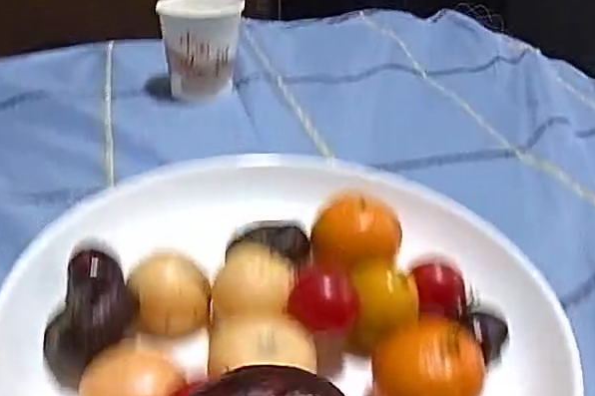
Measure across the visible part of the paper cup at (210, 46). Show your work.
Actual size ≈ 6.2 cm
Endpoints: (163, 46), (238, 46)
Size in the image = 238 − 163 = 75 px
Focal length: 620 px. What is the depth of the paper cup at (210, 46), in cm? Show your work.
Depth = focal length × actual size ÷ size in the image = 620 × 6.2 ÷ 75 = 51.3 cm
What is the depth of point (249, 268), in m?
0.267
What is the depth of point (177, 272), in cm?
27.2
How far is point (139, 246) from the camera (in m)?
0.321
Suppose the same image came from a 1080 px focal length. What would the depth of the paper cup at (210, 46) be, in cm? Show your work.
Depth = focal length × actual size ÷ size in the image = 1080 × 6.2 ÷ 75 = 89.3 cm
